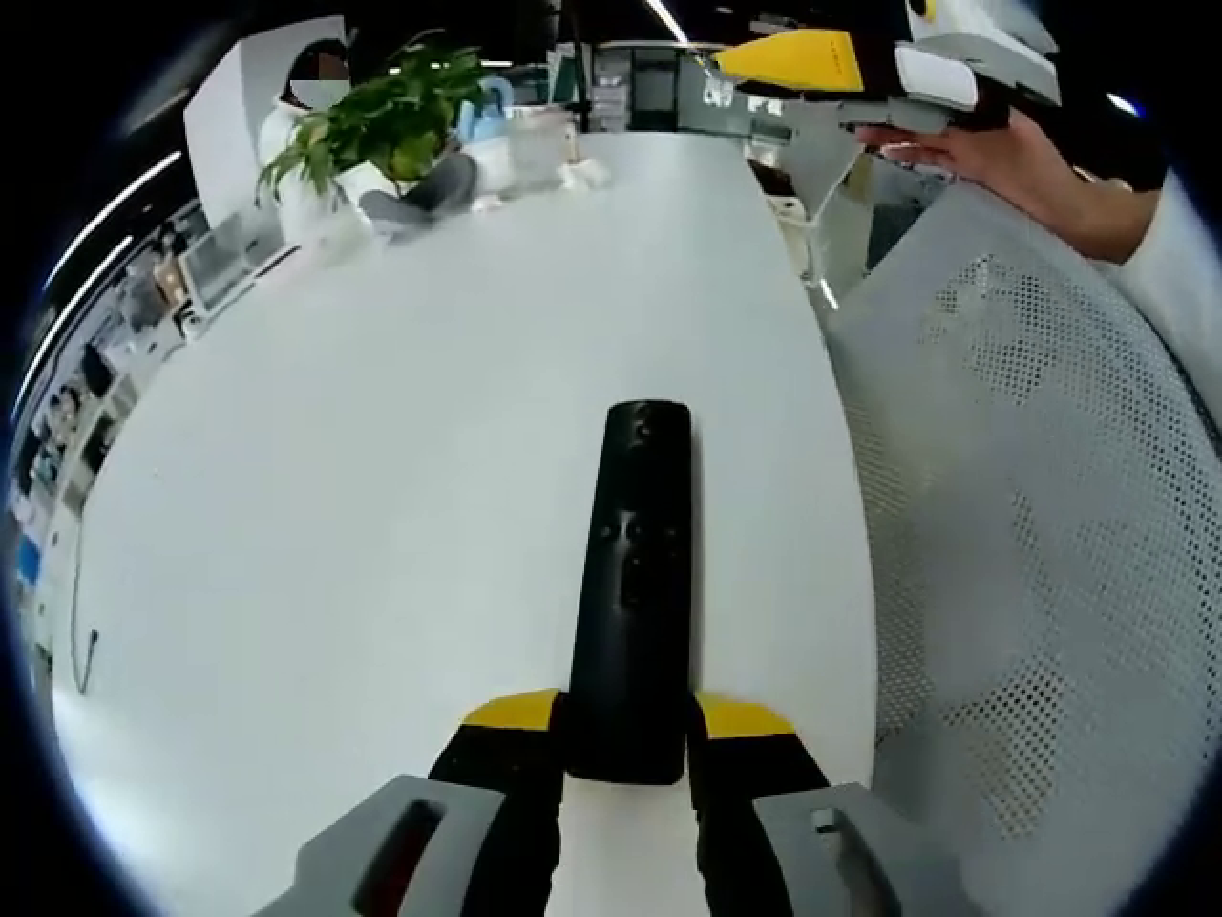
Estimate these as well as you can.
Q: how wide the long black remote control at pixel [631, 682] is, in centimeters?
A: roughly 3.2 cm
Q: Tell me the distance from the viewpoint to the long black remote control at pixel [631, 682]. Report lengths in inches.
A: It's roughly 4.0 in from the lens.
